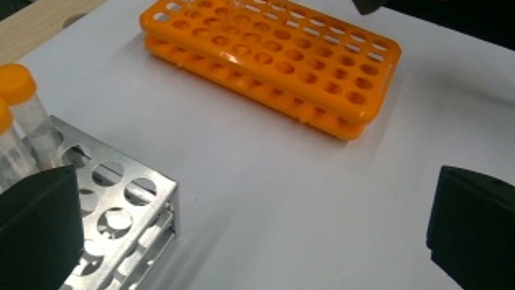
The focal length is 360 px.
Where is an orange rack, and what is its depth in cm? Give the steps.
Location: (298, 60)
Opposite edges: (156, 5), (383, 96)
Span in the image = √((383 − 156)² + (96 − 5)²) = 245 px
Physical span ≈ 23.8 cm
Distance from the camera = focal length × physical span / span in the image = 360 × 23.8 / 245 = 35.0 cm
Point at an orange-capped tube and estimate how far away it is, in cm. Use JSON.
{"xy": [10, 79], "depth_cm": 17.9}
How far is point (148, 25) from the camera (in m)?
0.349
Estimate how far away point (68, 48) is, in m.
0.386
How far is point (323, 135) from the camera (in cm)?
34.2
